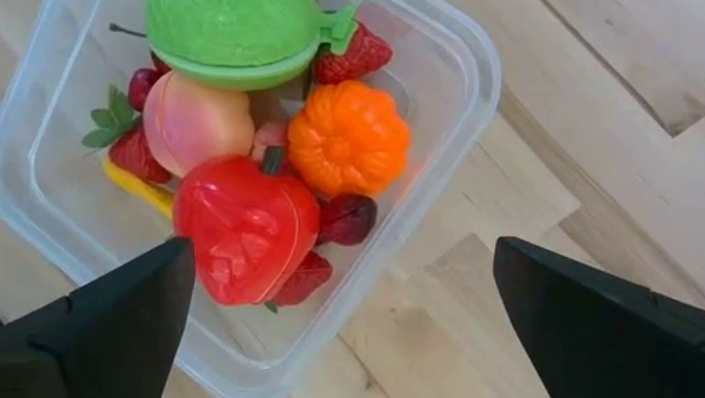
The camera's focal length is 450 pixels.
lens-to-spot at pixel column 683, row 340 distance: 2.6 inches
further back: the spot at pixel column 487, row 375 or the spot at pixel column 457, row 38: the spot at pixel column 487, row 375
depth at the spot at pixel column 702, row 4: 7.4 inches
the spot at pixel column 170, row 96 depth (from camera): 7.3 inches
nearest to cam (the spot at pixel column 144, row 78|the spot at pixel column 523, row 263): the spot at pixel column 523, row 263
